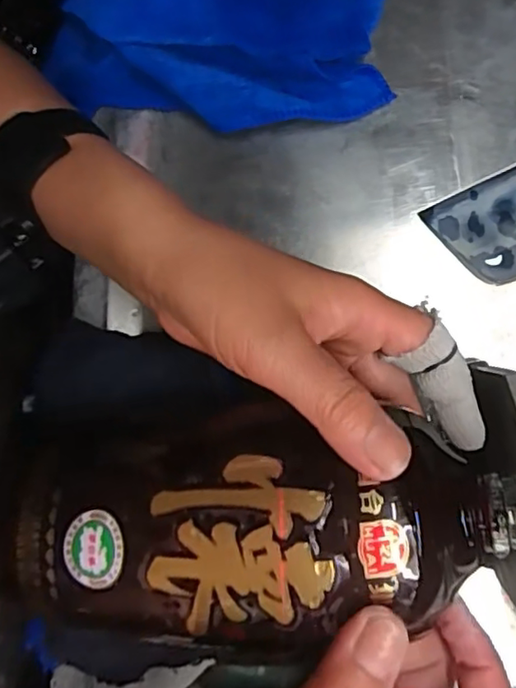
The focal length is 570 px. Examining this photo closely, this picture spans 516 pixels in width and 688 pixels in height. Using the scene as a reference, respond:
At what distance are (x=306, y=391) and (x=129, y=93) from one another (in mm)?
254

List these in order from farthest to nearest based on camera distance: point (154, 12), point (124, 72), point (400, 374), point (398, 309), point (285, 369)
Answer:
point (124, 72) → point (154, 12) → point (400, 374) → point (398, 309) → point (285, 369)

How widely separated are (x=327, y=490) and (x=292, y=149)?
0.221 metres

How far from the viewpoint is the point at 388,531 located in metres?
0.206

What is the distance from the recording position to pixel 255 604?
0.726 ft

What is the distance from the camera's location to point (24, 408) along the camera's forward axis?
33.7cm

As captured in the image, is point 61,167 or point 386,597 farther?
point 61,167

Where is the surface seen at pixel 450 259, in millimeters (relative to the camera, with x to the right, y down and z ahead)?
(117, -52, 333)

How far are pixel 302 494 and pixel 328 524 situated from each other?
1.3 cm

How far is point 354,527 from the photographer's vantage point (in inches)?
8.19

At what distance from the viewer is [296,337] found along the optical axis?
0.678ft

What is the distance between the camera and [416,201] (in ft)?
1.110

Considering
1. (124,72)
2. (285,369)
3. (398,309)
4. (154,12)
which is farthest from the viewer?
(124,72)

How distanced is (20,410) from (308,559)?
192mm

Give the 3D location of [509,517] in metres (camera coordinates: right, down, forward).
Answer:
(0.093, 0.060, 0.223)

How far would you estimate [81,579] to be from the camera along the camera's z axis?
0.806 ft

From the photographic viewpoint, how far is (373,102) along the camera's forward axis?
33.8 centimetres

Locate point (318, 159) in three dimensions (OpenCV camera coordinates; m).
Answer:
(0.039, -0.119, 0.348)

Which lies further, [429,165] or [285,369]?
[429,165]

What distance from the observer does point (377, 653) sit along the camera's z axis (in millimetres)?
202

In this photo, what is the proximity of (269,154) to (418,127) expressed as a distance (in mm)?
99

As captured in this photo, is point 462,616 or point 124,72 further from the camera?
point 124,72

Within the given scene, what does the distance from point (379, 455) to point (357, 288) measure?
6.5 centimetres
